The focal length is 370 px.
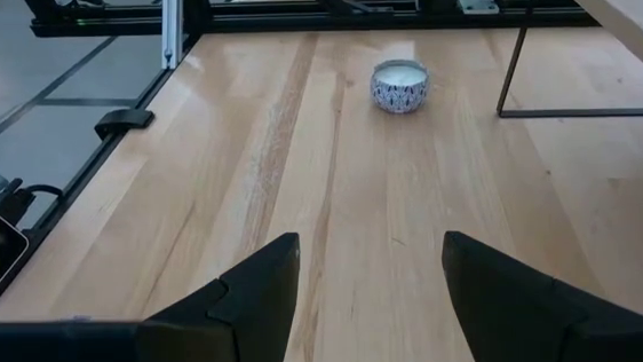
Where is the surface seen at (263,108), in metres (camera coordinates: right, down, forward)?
(-0.065, -0.082, 0.422)

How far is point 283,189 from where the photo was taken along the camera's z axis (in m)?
0.33

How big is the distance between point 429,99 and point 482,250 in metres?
0.35

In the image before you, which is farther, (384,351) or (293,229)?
(293,229)

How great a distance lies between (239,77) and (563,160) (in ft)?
1.23

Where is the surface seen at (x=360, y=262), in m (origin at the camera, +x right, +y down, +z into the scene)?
(0.029, 0.060, 0.269)

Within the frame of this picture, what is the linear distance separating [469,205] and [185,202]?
240mm

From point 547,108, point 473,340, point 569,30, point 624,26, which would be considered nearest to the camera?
point 473,340

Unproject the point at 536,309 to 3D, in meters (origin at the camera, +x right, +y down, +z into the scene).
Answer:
(0.038, 0.023, 0.063)

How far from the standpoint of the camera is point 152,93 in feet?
1.51

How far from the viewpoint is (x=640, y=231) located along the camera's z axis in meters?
0.27

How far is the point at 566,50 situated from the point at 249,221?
0.46m

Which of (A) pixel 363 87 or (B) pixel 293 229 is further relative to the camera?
(A) pixel 363 87

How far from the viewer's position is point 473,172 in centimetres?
32.5

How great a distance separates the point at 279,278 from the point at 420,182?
0.26 m

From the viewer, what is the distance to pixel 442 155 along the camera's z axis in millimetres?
344

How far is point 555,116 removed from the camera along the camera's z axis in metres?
0.37

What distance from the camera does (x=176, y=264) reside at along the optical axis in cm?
28.0

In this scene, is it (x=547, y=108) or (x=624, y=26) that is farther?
(x=547, y=108)

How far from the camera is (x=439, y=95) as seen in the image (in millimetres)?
414

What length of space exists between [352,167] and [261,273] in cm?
26.9

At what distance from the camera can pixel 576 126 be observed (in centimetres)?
36.0

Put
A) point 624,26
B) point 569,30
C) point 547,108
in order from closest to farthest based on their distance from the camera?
point 624,26 < point 547,108 < point 569,30
